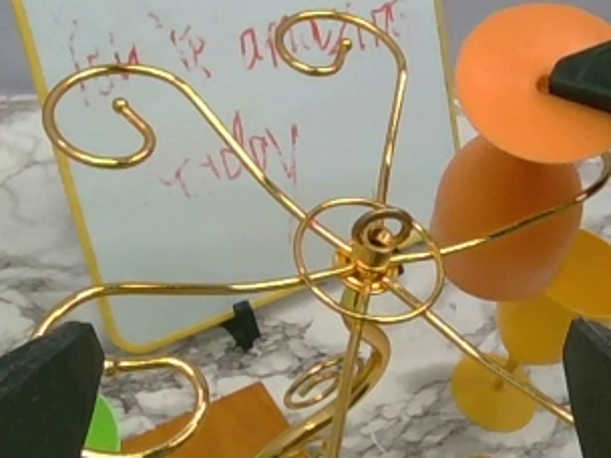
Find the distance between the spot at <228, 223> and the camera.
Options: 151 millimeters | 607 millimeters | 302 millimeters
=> 607 millimeters
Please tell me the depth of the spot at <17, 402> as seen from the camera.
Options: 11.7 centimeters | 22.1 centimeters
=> 11.7 centimeters
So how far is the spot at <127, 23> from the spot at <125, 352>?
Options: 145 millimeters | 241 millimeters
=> 241 millimeters
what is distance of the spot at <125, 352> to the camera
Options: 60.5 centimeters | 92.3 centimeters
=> 60.5 centimeters
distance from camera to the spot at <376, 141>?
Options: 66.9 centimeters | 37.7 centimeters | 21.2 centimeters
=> 66.9 centimeters
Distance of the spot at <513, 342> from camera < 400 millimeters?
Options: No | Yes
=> No
